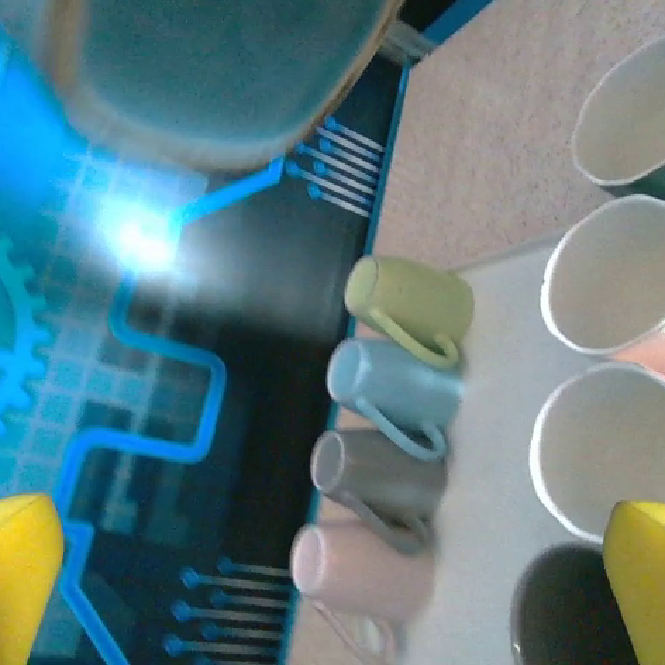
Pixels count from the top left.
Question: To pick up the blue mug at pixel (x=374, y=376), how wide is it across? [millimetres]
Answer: Best guess: 70 millimetres.

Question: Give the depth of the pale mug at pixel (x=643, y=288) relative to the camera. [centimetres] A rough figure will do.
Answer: I'd estimate 30 centimetres.

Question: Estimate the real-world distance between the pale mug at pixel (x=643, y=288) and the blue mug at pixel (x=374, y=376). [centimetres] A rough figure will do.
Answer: Close to 22 centimetres.

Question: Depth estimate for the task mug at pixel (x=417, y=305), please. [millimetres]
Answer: About 500 millimetres from the camera.

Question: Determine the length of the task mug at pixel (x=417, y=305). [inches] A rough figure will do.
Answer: Roughly 5 inches.

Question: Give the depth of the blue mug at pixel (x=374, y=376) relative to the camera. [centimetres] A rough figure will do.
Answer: It's roughly 47 centimetres from the lens.

